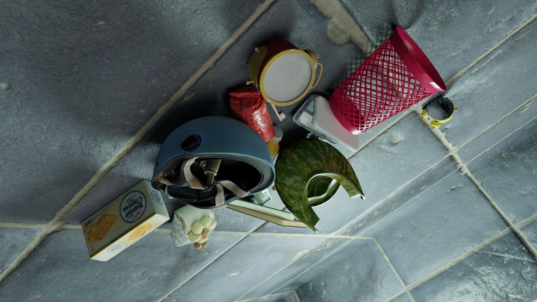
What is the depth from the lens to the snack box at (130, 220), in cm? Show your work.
Opposite edges: (86, 246), (162, 195)
Physical span across the view ≈ 22.4 cm
Apparent span = √((162 - 86)² + (246 - 195)²) = 92 px
Focal length ≈ 380 px
Distance = focal length · physical span / apparent span = 380 · 22.4 / 92 = 92.5 cm
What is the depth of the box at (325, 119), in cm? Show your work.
Opposite edges: (296, 111), (358, 146)
Physical span across the view ≈ 18.5 cm
Apparent span = √((358 - 296)² + (146 - 111)²) = 71 px
Distance = focal length · physical span / apparent span = 380 · 18.5 / 71 = 99.0 cm
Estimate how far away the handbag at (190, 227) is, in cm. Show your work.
Opposite edges: (171, 225), (216, 225)
Physical span across the view ≈ 13.3 cm
Apparent span = 216 - 171 = 45 px
Distance = focal length · physical span / apparent span = 380 · 13.3 / 45 = 112.3 cm
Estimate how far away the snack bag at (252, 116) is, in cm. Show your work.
Opposite edges: (239, 89), (269, 140)
Physical span across the view ≈ 13.4 cm
Apparent span = √((269 - 239)² + (140 - 89)²) = 59 px
Distance = focal length · physical span / apparent span = 380 · 13.4 / 59 = 86.3 cm
